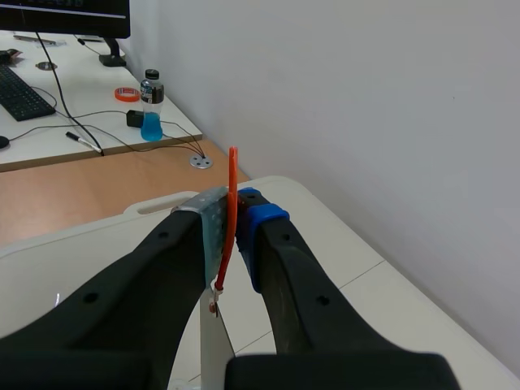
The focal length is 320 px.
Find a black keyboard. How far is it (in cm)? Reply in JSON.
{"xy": [22, 101], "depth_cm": 100.7}
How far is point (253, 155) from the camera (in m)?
0.965
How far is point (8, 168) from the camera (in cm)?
81.0
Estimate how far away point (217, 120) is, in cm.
106.9
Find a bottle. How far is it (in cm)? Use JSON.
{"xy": [152, 88], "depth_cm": 92.5}
